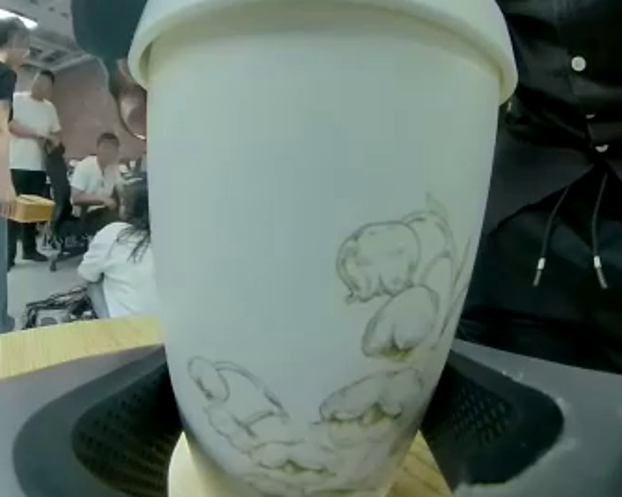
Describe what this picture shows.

A large pale cup with a line drawing of flowers is held between the gripper's dark fingers, with a person in black close behind it and several people in a room in the background.

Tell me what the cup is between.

The cup is between the two dark gripper fingers.

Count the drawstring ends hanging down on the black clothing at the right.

Two

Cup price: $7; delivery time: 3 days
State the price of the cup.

$7

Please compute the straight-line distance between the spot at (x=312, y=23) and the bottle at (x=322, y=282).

The distance from the spot at (x=312, y=23) to the bottle at (x=322, y=282) is 6.9 centimetres.

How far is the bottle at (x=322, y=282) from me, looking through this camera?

Along the camera's viewing axis, the bottle at (x=322, y=282) is 7.8 centimetres out.

